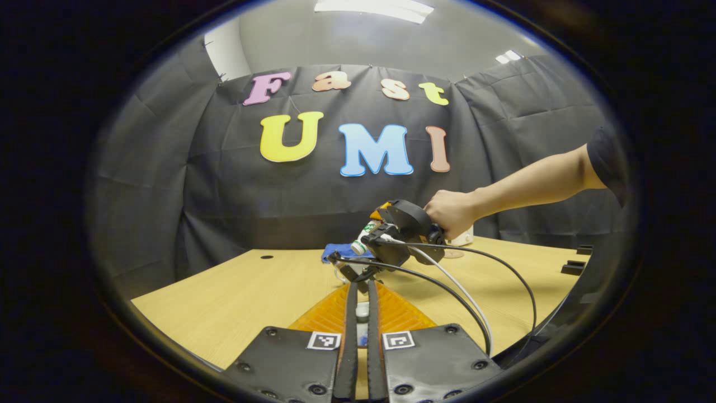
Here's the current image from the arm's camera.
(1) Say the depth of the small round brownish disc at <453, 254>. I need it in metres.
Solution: 0.581 metres
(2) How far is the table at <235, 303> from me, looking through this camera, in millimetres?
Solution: 278 millimetres
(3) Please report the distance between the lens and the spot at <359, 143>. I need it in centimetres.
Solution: 87.9 centimetres
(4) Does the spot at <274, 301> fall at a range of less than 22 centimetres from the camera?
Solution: no
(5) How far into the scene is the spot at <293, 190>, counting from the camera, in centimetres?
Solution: 82.6 centimetres
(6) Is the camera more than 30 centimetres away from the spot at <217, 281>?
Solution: yes
